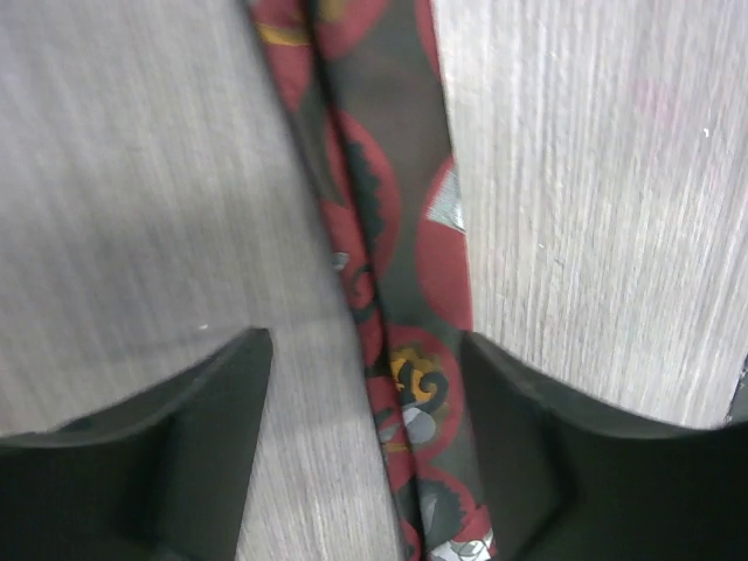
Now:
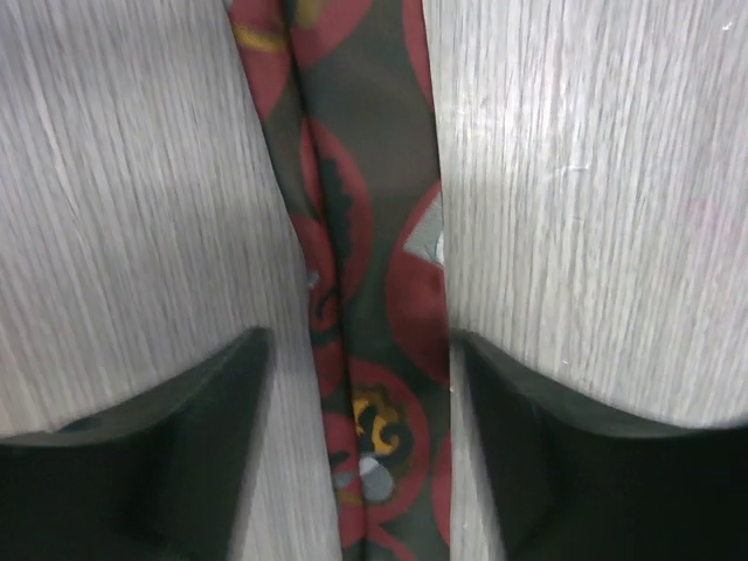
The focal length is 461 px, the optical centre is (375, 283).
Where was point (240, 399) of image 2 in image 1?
on the gripper
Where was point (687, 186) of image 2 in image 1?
[633, 69]
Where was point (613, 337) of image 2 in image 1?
[579, 217]
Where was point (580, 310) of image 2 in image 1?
[552, 194]
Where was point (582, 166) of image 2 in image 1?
[549, 54]
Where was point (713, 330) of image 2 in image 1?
[656, 202]
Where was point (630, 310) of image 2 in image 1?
[592, 190]
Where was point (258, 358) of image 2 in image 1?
on the gripper
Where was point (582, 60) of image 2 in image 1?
out of view
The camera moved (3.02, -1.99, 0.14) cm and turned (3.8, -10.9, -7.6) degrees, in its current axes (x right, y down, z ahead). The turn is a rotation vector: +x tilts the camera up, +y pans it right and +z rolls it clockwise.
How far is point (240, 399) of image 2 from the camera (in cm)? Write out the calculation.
Same point in image 1: it moves with the camera, so can't triangulate
Depth ≈ 11.3 cm
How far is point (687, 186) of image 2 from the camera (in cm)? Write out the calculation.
Same point in image 1: (633, 69)
Lens distortion: small
Corrected for the turn = (633, 69) rotated by (-3.8, 10.9, 7.6) degrees = (783, 123)
Disparity in x = 783 - 687 = 96 px
Pixels from centre = 783 - 375 = 408 px
Depth = (focal length × move right - pixels from centre × move ahead) / disparity = (461 × 3.02 - 408 × 0.14) / 96 = (1392.22 - 57.12) / 96 = 1335.1 / 96 = 13.9 cm
